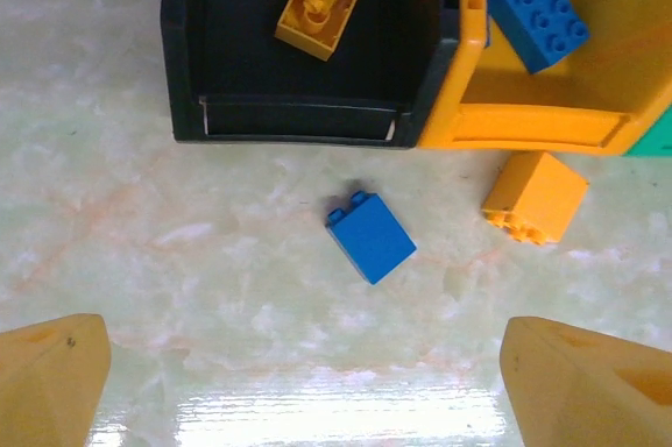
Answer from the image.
Looking at the image, is the orange bin at 532,127 situated on the gripper's left or right? Answer in JSON.
Answer:
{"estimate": "right"}
What's nearer the fingertips, the loose blue lego or the black bin at 235,51? Answer in JSON.
Answer:
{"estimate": "loose blue lego"}
How much distance separates the camera from the orange bin at 532,127, in centimetres? Answer in JSON.
Answer:
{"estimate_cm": 23.4}
